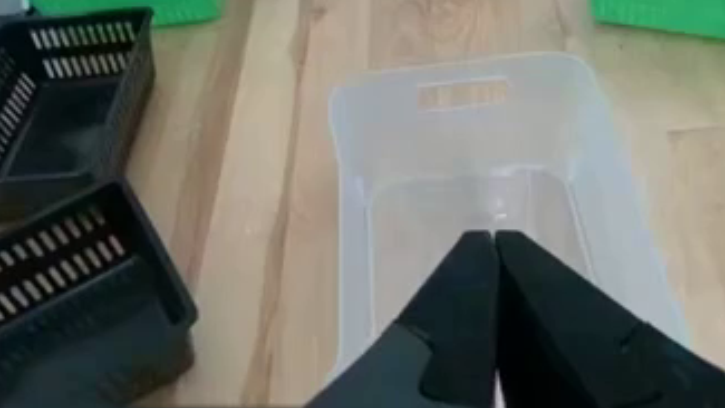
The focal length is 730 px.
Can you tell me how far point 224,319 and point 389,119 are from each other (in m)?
0.137

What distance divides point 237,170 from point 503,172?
0.536 ft

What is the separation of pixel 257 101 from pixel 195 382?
197mm

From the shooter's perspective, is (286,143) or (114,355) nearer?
(114,355)

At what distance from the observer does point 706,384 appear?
61mm

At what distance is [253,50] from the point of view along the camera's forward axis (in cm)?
52.6

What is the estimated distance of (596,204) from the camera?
393 mm

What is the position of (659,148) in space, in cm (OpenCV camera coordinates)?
(17.7, -3.3, 41.6)

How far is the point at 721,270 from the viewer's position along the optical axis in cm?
36.2

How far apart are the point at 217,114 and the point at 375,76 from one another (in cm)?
15.9

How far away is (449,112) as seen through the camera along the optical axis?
0.393m

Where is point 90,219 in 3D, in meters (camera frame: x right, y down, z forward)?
(-0.143, 0.007, 0.396)

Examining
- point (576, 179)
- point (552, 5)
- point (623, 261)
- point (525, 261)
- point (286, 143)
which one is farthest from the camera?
point (552, 5)

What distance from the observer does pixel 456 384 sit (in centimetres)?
6.2

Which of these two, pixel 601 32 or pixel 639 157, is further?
pixel 601 32

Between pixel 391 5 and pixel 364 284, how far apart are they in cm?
24.5

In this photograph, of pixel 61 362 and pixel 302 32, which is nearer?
pixel 61 362

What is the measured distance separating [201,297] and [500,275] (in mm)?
332

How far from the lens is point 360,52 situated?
1.665 ft

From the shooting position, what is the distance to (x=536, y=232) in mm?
392

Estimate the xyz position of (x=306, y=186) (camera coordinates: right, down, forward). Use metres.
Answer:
(-0.032, -0.012, 0.439)

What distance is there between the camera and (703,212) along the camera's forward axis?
15.14 inches

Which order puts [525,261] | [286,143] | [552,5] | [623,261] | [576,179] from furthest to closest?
[552,5] → [286,143] → [576,179] → [623,261] → [525,261]
